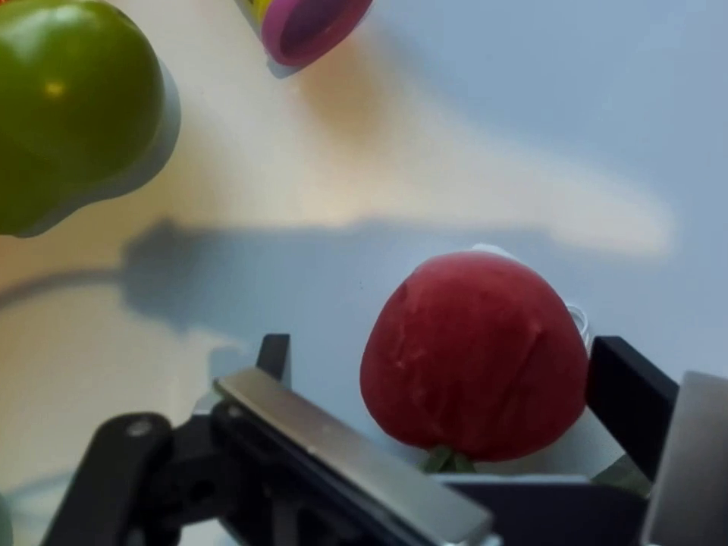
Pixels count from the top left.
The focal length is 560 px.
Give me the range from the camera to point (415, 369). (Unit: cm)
17.5 centimeters.
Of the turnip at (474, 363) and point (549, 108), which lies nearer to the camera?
The turnip at (474, 363) is closer to the camera.
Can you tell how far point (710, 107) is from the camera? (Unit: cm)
Looks like 24.2 centimeters.
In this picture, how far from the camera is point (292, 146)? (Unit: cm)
23.5 centimeters, roughly.
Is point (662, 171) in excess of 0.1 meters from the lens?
yes
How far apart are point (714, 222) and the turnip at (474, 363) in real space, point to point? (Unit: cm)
Estimated: 14.4 centimeters.
